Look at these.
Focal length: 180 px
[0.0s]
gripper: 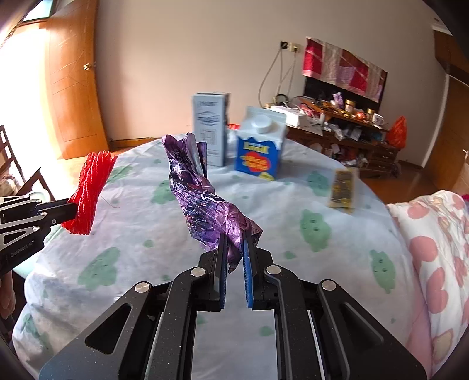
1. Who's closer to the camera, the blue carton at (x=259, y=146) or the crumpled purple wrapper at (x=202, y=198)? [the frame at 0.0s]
The crumpled purple wrapper
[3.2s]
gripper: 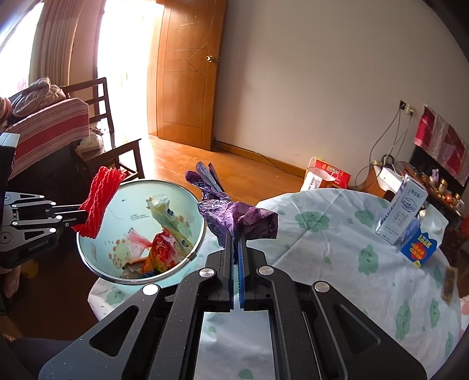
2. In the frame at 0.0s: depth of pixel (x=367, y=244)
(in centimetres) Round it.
19 cm
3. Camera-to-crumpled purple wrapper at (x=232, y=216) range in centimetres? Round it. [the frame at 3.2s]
12 cm
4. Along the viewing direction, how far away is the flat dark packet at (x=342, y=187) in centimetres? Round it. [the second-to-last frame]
27 cm
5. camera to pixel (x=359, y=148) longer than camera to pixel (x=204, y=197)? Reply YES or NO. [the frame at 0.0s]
YES
